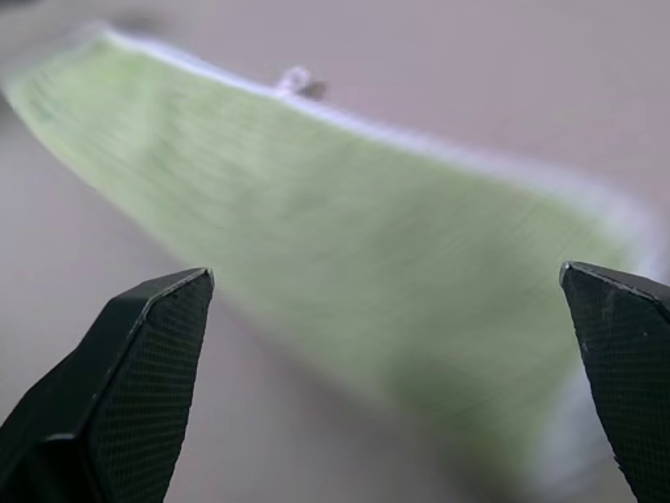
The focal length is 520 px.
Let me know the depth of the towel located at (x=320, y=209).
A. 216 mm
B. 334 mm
A. 216 mm
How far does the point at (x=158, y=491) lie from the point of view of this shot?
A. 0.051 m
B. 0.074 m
B. 0.074 m
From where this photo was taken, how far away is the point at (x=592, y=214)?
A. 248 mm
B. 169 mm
B. 169 mm
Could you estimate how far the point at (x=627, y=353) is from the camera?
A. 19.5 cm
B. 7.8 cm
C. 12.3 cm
B. 7.8 cm
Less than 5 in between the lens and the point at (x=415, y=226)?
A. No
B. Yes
A. No
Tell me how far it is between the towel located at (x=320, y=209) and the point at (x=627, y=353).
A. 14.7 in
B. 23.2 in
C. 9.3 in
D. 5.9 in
D. 5.9 in
